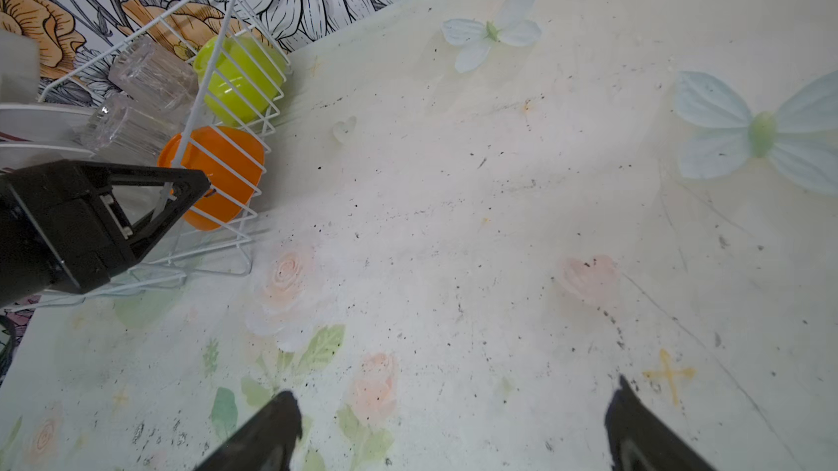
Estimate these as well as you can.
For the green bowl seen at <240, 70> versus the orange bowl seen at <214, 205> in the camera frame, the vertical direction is up.
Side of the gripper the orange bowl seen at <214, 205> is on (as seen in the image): left
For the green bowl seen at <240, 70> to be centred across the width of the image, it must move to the right.
